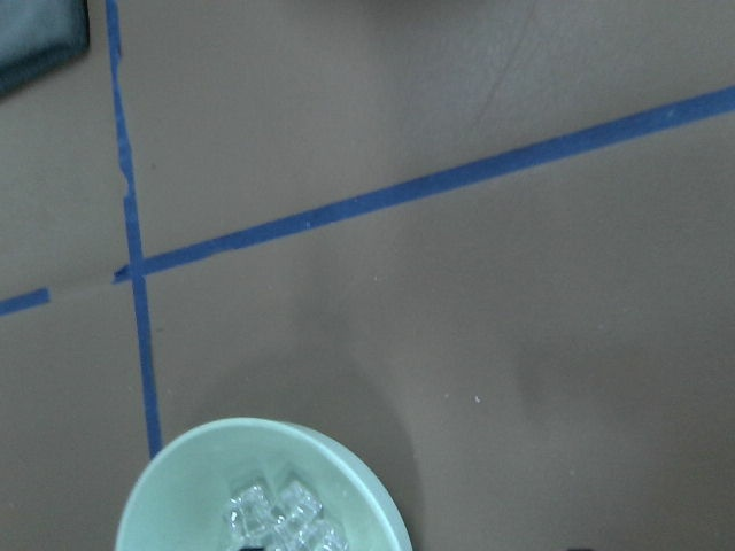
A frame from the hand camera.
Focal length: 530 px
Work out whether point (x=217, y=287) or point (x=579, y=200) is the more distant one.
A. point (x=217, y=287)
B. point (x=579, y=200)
A
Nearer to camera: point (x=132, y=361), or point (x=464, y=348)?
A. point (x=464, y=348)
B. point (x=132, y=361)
A
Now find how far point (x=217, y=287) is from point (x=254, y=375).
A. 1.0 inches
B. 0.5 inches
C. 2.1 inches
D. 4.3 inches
C
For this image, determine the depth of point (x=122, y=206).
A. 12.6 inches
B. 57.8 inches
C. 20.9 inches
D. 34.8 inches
A
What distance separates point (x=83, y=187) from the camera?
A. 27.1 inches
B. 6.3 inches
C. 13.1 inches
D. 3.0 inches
C
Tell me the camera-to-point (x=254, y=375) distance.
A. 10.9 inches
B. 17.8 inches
A
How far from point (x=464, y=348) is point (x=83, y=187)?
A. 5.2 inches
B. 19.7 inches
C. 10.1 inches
C
